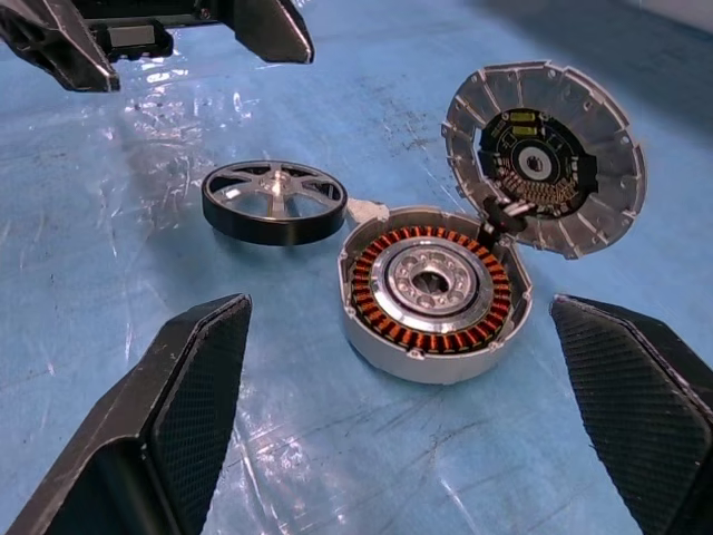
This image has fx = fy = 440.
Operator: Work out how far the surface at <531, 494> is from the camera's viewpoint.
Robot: ~17.7 cm
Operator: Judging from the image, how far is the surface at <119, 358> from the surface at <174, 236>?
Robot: ~8.3 cm
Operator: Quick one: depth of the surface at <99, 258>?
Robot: ~25.5 cm
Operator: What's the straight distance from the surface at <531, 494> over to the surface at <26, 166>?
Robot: ~37.1 cm
